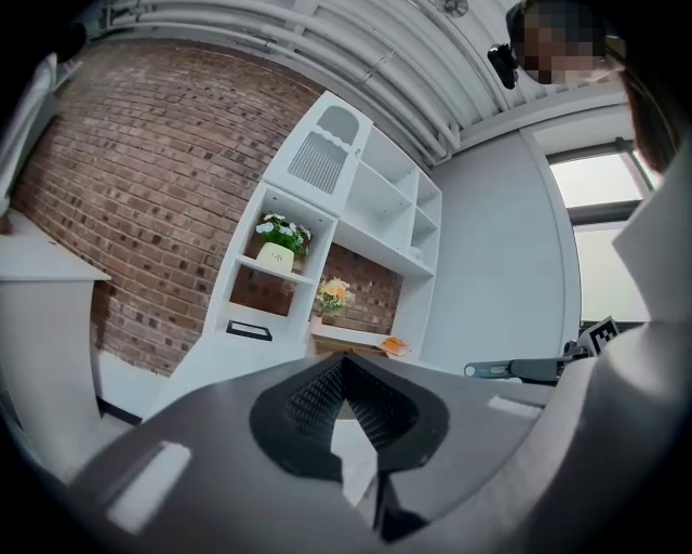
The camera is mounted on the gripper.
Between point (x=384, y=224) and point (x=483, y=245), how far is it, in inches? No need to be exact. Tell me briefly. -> Straight-line distance, point (x=483, y=245) to point (x=384, y=224): 31 inches.
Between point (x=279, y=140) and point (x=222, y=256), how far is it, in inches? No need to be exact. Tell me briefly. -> Straight-line distance, point (x=222, y=256) to point (x=279, y=140): 29 inches.
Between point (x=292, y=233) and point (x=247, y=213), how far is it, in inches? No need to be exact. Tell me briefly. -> Straight-line distance, point (x=247, y=213) to point (x=292, y=233): 6 inches.
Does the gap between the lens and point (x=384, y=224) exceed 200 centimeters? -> Nope
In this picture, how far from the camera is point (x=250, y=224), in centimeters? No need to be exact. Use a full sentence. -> Looking through the camera, point (x=250, y=224) is about 45 centimeters away.
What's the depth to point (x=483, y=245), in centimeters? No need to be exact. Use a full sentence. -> The z-distance from the camera to point (x=483, y=245) is 99 centimeters.
